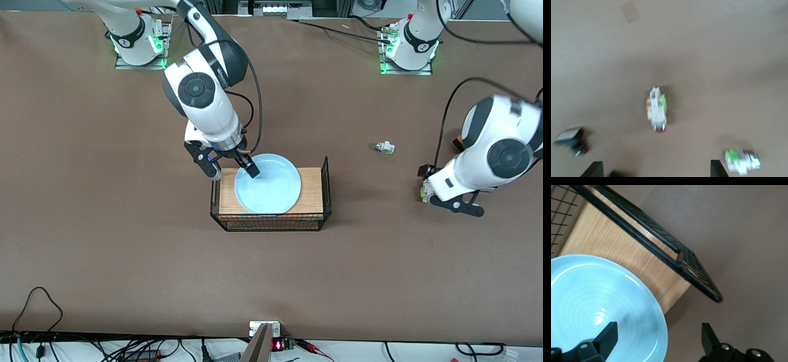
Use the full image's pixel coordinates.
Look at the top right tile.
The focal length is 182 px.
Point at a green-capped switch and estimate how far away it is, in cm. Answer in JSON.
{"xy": [743, 160], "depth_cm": 34.2}
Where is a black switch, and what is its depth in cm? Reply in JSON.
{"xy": [570, 138], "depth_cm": 36.1}
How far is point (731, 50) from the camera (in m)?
0.30
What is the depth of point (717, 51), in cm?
30.7
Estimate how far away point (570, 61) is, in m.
0.34
